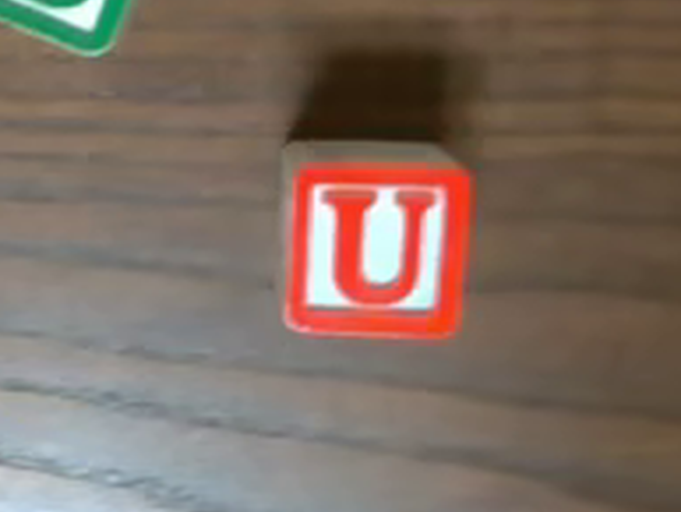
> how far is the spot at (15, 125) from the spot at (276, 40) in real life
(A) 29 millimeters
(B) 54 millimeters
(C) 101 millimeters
B
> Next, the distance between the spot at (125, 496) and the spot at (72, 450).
15 millimeters
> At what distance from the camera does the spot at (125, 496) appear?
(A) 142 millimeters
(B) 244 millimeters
B
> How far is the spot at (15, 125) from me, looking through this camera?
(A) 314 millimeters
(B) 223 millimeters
B
